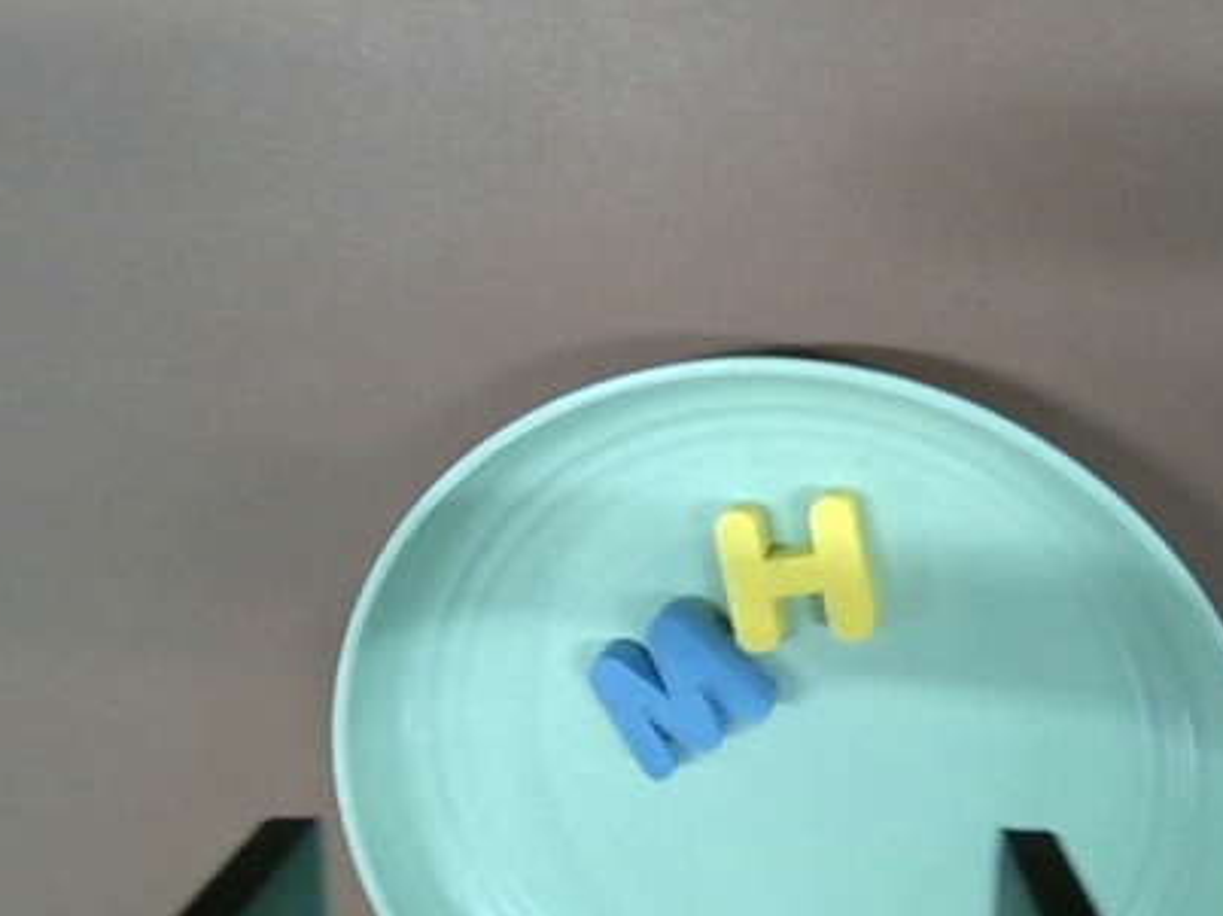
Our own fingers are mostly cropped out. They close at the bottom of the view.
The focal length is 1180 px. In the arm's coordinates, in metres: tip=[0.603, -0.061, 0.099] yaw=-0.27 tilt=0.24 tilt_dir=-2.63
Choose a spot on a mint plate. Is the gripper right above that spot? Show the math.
Mint plate: pixel (1124, 619)
Where the gripper would land: (761, 626)
Gap right in the image ~ 0.074 m
Gap up in the image ~ 0.006 m
Image right, in the arm's axes = (cos(yaw), sin(yaw)) = (cos(-0.27), sin(-0.27)) = (0.964, -0.267)
Image up, in the arm's axes = (-sin(yaw), cos(yaw)) = (0.267, 0.964)
Move = gap right * image right + gap up * image up = 0.074 * (0.964, -0.267) + 0.006 * (0.267, 0.964) = (0.073, -0.014) m
New position = tip + move = (0.603, -0.061) + (0.073, -0.014) = (0.676, -0.075) m
Distance to move = sqrt(0.073**2 + (-0.014)**2) = 0.074 m
Lined up (within 0.02 m)? 0.074 >= 0.02, so no
